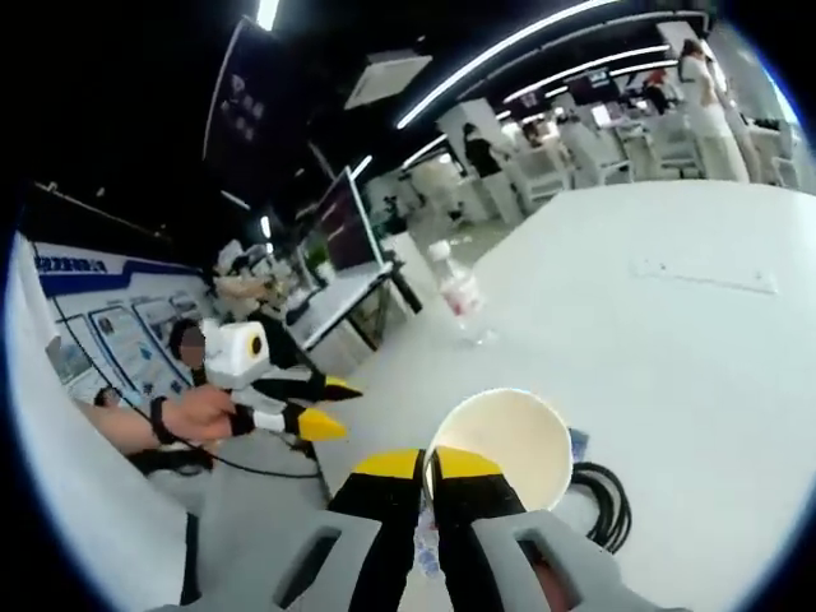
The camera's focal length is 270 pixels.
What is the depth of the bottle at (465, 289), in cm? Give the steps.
Actual size ≈ 5.4 cm
Edges: (446, 299), (478, 283)
Size in the image = √((478 − 446)² + (299 − 283)²) = 36 px
Depth = focal length × actual size ÷ size in the image = 270 × 5.4 ÷ 36 = 40.5 cm
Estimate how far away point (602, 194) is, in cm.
69.3
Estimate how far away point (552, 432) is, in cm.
11.2
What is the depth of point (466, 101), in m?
2.954
